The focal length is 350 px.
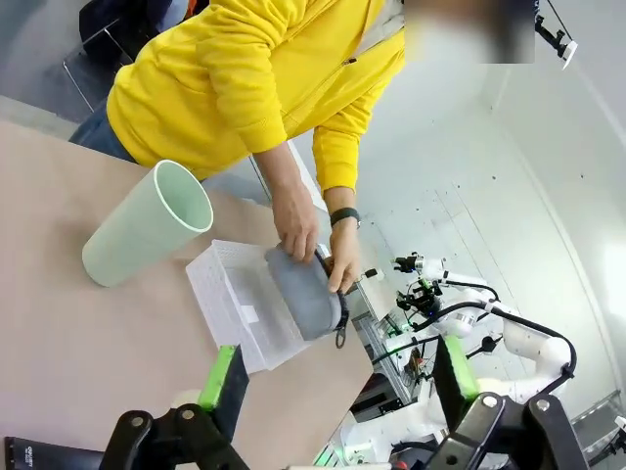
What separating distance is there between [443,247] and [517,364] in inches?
54.11

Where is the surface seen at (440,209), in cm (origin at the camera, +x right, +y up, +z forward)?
(121.4, 29.8, 323.1)

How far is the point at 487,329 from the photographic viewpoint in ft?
9.540

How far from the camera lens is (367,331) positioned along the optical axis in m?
2.028

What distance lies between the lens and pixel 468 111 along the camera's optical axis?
3146mm

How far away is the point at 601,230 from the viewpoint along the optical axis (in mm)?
2085

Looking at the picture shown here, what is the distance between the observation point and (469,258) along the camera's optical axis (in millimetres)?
3078

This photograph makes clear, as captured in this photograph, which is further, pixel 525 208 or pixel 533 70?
pixel 525 208

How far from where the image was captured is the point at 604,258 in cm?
216.0

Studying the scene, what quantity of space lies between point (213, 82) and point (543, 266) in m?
3.213

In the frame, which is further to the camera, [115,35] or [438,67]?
[438,67]

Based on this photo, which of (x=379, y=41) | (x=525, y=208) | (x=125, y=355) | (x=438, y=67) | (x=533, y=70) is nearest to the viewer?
(x=125, y=355)

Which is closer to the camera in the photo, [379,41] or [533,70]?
[379,41]

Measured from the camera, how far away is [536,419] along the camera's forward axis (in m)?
0.075

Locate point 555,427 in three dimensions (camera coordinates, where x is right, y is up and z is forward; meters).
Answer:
(0.065, -0.051, 0.070)

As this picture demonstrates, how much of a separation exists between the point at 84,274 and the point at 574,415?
3.867 metres

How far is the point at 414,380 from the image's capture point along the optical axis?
2126 millimetres

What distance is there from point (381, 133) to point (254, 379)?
2997 millimetres

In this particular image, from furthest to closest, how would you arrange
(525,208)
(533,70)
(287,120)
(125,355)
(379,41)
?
(525,208) > (533,70) > (287,120) > (379,41) > (125,355)

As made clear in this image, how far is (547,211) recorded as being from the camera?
2.771 metres

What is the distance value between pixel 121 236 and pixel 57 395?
18.1cm

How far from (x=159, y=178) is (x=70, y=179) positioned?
165 mm

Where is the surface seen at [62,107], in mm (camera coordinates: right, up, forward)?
(-1289, 682, 1404)
